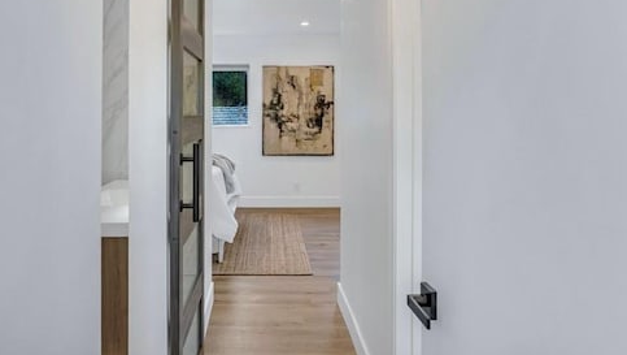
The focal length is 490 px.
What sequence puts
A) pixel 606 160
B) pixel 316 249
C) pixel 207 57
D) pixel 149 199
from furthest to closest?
pixel 316 249 → pixel 207 57 → pixel 149 199 → pixel 606 160

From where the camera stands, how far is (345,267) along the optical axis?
339 cm

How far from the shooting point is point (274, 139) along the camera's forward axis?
7476 mm

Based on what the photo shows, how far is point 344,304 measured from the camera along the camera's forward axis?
3.35 meters

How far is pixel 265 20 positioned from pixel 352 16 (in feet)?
11.0

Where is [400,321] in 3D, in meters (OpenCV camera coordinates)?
(0.33, 0.56, 1.96)

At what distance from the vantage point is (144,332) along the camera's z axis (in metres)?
1.94

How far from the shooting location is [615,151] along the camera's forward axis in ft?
1.92

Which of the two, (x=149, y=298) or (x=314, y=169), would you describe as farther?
(x=314, y=169)

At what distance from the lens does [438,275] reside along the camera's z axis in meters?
1.07

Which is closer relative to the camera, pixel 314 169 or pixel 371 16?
pixel 371 16

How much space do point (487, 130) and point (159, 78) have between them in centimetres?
135

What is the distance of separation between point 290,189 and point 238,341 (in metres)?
4.72

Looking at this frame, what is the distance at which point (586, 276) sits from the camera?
0.64m

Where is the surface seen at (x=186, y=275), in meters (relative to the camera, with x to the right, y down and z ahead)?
(-0.57, 0.44, 2.17)

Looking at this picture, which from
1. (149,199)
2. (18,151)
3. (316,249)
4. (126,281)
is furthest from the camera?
(316,249)

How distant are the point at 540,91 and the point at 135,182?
1540mm

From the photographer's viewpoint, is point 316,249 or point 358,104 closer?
point 358,104

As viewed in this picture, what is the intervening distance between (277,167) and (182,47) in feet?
19.0

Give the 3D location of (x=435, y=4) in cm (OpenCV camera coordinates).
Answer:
(27, -38, 109)

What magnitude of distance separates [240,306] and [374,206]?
5.24ft

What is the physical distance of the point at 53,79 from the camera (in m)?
0.86

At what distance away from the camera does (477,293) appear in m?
0.89
